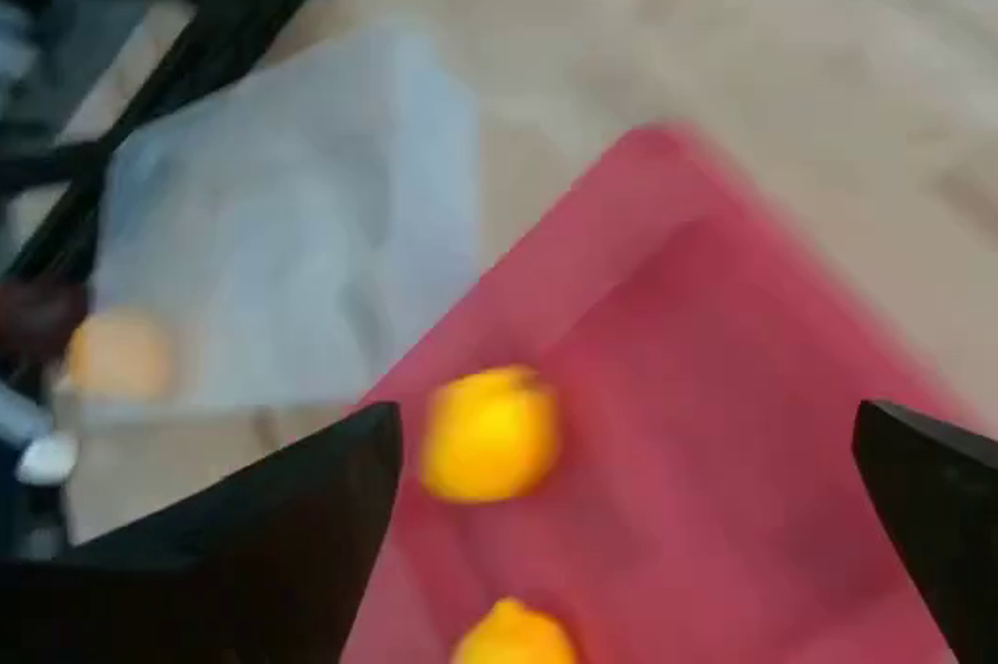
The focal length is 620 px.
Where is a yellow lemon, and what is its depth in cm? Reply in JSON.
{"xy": [491, 437], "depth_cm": 26.0}
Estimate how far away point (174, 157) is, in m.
0.428
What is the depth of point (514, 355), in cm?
29.9
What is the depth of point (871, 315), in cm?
24.0
